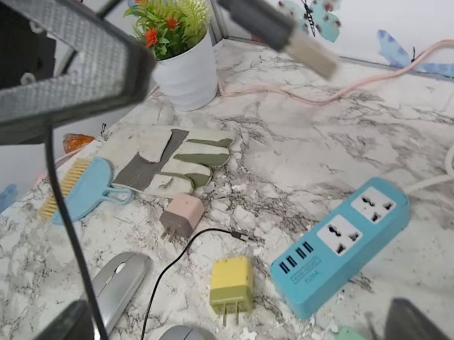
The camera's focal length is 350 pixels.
grip width for the yellow charger:
1.8 inches.
viewer distance to the yellow charger:
13.9 inches.
